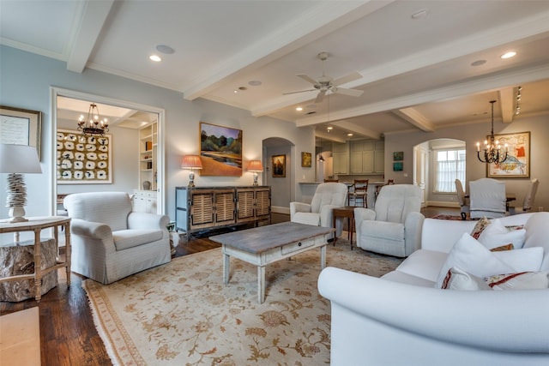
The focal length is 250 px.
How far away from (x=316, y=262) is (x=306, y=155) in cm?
497

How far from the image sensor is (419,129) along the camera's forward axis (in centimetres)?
793

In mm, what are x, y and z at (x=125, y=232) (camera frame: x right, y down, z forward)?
(-1735, 580, 2877)

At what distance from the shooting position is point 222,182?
17.9 ft

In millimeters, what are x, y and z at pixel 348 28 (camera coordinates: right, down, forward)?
(855, -1780, 2844)

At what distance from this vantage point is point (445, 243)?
2.18m

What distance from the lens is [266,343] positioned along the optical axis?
1.63 meters

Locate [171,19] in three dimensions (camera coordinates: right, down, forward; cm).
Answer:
(-113, -180, 271)

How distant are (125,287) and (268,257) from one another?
1480mm

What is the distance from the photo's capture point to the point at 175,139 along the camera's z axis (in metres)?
4.68

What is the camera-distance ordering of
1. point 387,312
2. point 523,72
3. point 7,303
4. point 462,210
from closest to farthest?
1. point 387,312
2. point 7,303
3. point 523,72
4. point 462,210

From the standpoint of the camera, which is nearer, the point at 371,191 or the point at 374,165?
the point at 371,191

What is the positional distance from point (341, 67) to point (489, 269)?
141 inches

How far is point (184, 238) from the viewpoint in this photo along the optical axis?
447cm

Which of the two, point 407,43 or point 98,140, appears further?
point 98,140

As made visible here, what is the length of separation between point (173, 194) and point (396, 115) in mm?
5490

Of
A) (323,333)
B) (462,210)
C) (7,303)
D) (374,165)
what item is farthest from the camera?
(374,165)

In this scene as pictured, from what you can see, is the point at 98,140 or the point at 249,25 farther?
the point at 98,140

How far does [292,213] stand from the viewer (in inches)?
177

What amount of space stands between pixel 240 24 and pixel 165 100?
238 centimetres

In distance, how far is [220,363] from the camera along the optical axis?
1456 millimetres

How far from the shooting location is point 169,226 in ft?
12.0

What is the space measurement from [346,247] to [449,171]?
27.0 ft
